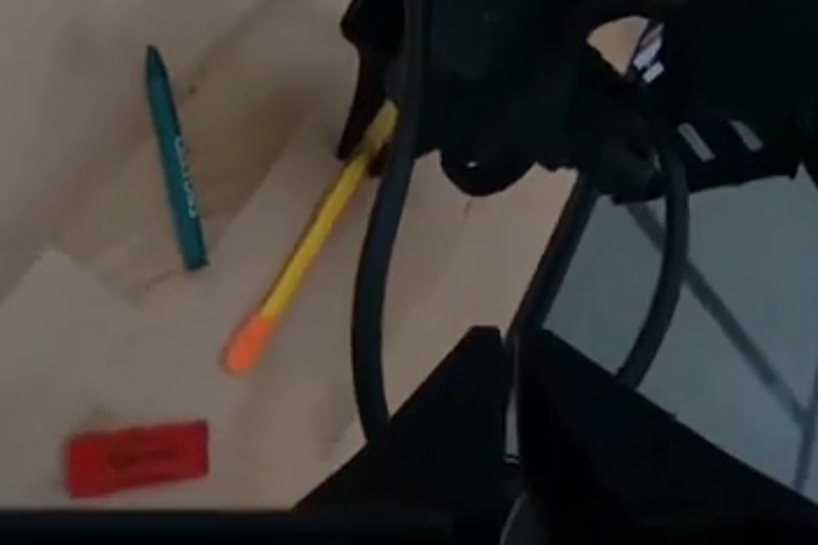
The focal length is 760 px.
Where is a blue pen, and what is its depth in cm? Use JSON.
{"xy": [155, 73], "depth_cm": 29.3}
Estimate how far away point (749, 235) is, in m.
2.17
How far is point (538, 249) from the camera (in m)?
0.43
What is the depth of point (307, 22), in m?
0.35
